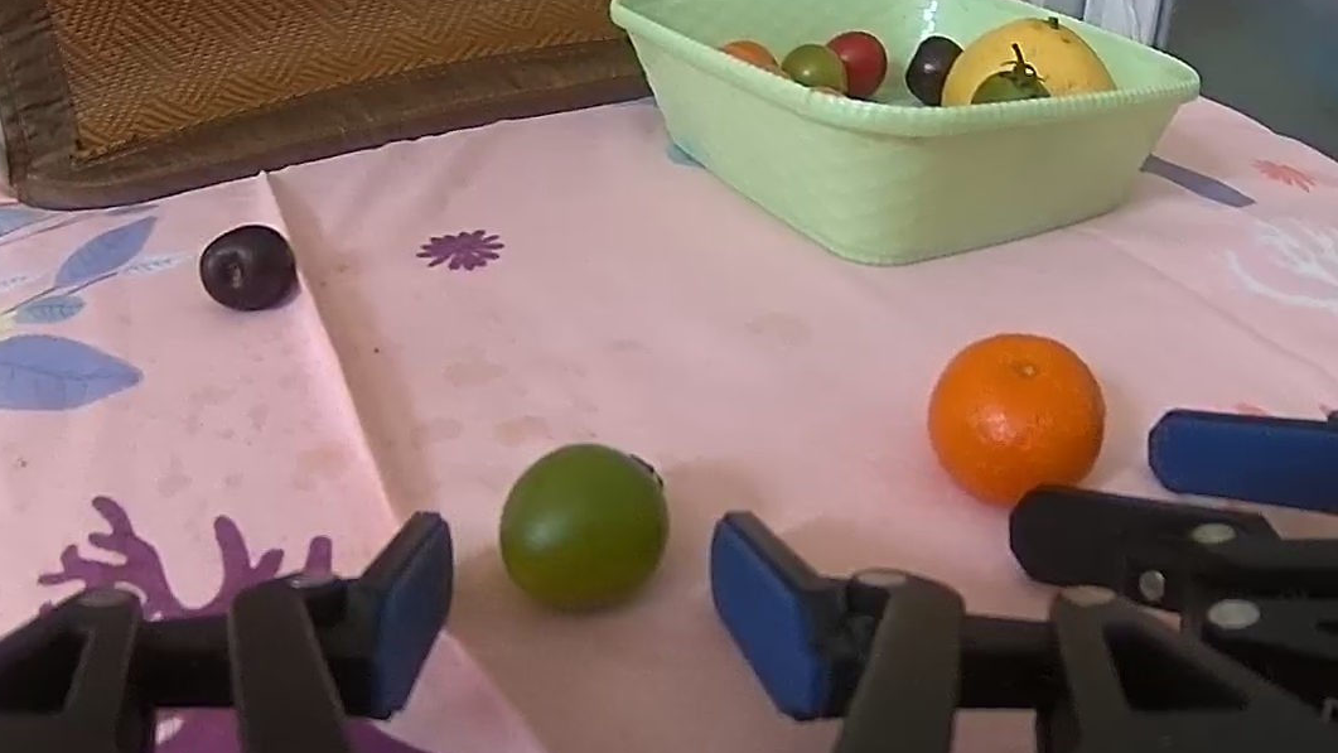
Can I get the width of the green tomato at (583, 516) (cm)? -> around 2.9 centimeters
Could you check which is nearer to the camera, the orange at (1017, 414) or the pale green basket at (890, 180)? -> the orange
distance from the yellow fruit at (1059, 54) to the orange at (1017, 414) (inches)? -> around 6.2 inches
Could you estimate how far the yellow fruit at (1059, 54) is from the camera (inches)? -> around 10.7 inches
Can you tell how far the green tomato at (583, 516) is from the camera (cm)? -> around 15.2 centimeters
